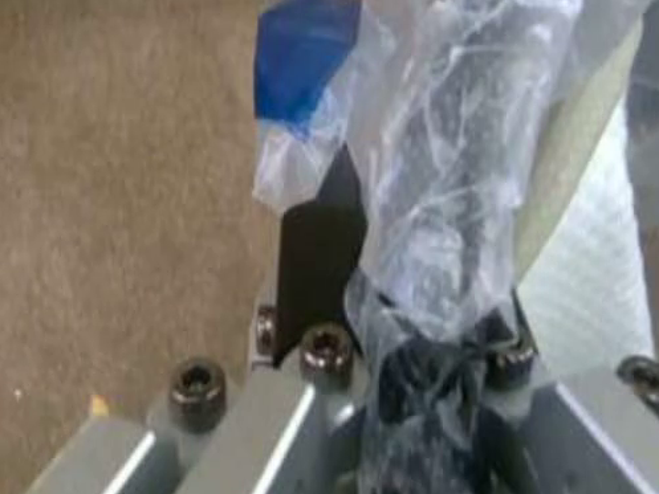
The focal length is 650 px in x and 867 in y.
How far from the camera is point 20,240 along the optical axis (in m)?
0.55

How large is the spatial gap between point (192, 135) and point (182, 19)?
123 millimetres

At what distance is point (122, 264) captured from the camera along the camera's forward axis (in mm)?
567

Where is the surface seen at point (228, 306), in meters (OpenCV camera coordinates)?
(-0.087, 0.038, 0.578)

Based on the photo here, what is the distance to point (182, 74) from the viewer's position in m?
0.67

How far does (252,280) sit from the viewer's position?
0.59 meters

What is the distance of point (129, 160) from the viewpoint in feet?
2.00

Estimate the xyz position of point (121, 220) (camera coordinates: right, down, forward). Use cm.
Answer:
(-18.6, -1.9, 58.4)

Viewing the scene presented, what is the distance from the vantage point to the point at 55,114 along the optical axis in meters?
0.61

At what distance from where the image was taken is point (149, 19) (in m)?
0.69

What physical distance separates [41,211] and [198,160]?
0.15 metres

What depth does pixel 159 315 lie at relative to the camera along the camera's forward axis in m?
0.56

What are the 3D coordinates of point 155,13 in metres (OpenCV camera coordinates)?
(-0.187, -0.192, 0.697)

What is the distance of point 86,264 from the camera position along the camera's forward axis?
0.56 metres
